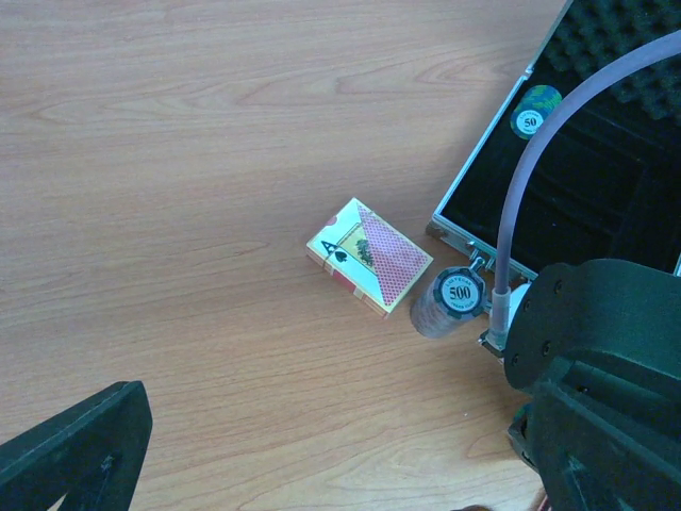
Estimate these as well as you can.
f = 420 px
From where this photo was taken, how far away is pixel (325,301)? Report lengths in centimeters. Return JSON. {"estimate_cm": 35.7}
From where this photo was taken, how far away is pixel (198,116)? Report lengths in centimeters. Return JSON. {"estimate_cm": 42.4}
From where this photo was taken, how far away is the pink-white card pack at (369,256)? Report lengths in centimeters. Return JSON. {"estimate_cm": 35.3}
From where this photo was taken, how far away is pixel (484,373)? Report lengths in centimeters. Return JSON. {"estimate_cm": 34.2}
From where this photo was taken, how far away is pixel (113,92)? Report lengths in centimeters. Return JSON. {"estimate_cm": 43.0}
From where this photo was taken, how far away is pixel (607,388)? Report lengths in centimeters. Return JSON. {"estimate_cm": 14.0}
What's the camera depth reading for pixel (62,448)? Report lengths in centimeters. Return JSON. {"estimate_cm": 6.7}
